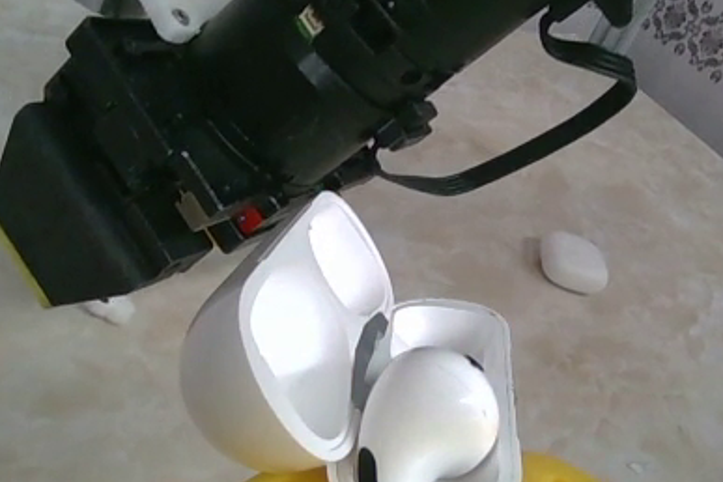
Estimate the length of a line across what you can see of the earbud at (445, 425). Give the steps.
True span ≈ 1.5 cm
Opposite edges: (361, 425), (497, 425)
Span in pixels = 497 - 361 = 136 px
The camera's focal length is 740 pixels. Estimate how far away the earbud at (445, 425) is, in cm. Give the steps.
Distance = focal length * true span / span in pixels = 740 * 1.5 / 136 = 8.2 cm
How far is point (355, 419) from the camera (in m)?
0.083
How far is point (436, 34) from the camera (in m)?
0.184
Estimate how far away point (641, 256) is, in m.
0.551
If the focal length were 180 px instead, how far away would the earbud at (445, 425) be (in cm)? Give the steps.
Distance = focal length * true span / span in pixels = 180 * 1.5 / 136 = 2.0 cm
